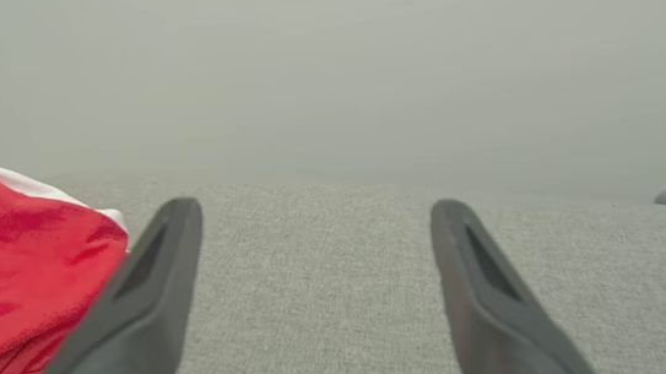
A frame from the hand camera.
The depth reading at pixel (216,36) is 70.2 cm.
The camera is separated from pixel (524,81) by 65.5 cm.
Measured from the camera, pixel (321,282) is 31.8 cm away.
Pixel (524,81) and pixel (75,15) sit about 53.8 cm from each other.
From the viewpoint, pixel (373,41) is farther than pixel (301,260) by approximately 32.9 cm.
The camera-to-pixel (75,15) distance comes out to 72.6 cm.
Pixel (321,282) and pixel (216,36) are 46.6 cm apart.
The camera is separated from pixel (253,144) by 76.3 cm.
